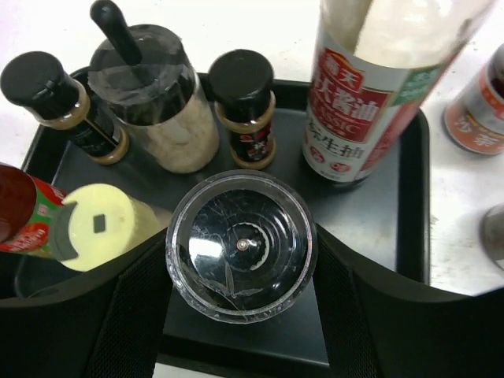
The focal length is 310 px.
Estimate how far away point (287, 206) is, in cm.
12.2
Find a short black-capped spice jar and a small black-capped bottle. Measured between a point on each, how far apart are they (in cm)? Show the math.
Short black-capped spice jar: pixel (240, 76), depth: about 18.4 cm
Small black-capped bottle: pixel (35, 83), depth: about 19.7 cm
Gap across the image: about 13.3 cm
Depth gap = 19.7 - 18.4 = 1.3 cm
Distance = sqrt(gap across the image^2 + depth gap^2) = sqrt(13.3^2 + 1.3^2) = 13.4 cm
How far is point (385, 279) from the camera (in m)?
0.08
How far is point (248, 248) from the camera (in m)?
0.12
